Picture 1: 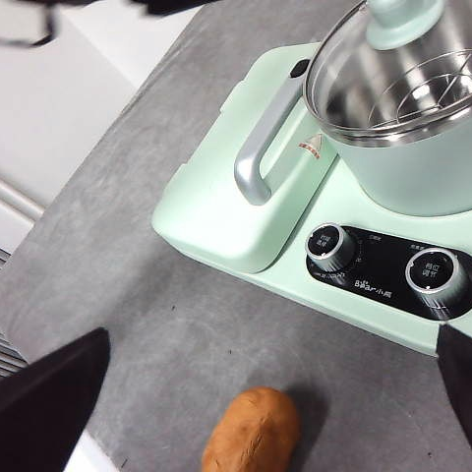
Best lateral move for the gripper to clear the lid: left.
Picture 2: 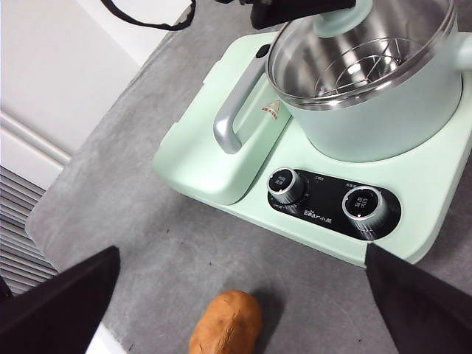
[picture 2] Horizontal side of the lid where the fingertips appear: left
